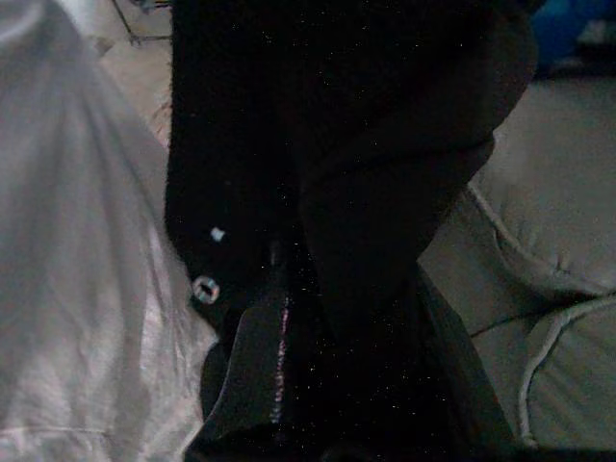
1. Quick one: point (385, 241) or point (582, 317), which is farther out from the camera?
point (582, 317)
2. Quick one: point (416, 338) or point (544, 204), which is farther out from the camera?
point (544, 204)
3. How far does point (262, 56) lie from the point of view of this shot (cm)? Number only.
6.2
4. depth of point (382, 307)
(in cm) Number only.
6.4
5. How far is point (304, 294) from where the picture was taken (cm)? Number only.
6.7
